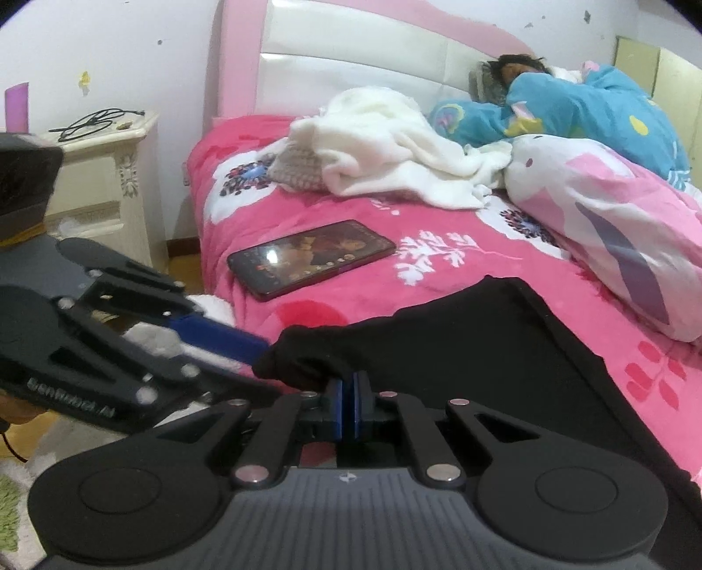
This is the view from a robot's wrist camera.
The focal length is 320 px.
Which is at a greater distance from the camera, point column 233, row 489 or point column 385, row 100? point column 385, row 100
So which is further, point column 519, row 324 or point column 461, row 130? point column 461, row 130
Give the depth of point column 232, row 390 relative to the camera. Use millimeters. 135
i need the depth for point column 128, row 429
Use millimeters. 86
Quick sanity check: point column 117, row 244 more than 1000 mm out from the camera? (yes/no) no
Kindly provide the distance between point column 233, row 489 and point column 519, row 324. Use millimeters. 275
